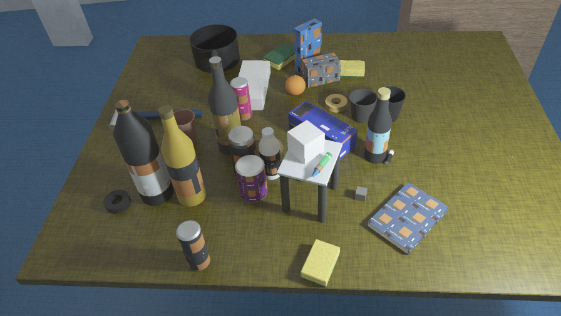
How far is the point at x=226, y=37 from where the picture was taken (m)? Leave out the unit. 1.64
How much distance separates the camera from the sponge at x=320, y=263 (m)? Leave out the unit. 1.00
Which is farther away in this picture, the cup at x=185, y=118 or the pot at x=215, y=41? pot
